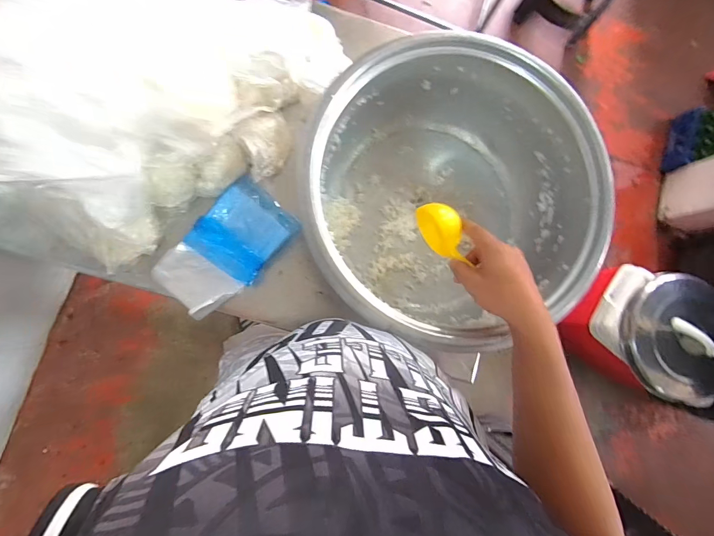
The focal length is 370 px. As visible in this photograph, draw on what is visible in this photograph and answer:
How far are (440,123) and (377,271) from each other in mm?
309

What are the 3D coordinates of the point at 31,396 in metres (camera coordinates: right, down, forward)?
(-1.111, 0.438, 1.260)

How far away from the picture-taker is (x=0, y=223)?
568mm

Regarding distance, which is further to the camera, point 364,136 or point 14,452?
point 14,452

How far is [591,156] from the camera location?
1.736 feet

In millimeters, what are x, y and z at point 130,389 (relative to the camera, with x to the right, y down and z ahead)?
(-827, 442, 1346)

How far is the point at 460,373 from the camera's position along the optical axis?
2.172ft

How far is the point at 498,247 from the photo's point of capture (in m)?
0.453

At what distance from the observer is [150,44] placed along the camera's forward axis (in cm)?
49.9

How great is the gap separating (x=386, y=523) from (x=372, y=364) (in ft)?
0.472

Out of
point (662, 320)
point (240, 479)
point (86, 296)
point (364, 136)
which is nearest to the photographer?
point (240, 479)

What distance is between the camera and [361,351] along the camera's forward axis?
0.335 meters

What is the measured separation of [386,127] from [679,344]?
45.07 inches

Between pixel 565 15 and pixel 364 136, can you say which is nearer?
pixel 364 136

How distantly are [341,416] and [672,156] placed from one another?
6.613 ft

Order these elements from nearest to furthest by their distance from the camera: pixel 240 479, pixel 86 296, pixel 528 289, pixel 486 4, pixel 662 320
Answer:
pixel 240 479
pixel 528 289
pixel 662 320
pixel 86 296
pixel 486 4

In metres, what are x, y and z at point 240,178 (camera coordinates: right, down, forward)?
(-0.196, -0.151, 0.619)

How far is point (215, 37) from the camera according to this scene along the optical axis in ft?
1.840

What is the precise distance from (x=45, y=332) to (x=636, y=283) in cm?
197.2

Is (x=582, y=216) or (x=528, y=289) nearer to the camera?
(x=528, y=289)

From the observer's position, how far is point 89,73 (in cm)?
43.3

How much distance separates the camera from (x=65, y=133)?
29.9 centimetres

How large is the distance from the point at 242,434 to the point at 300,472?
0.136 ft
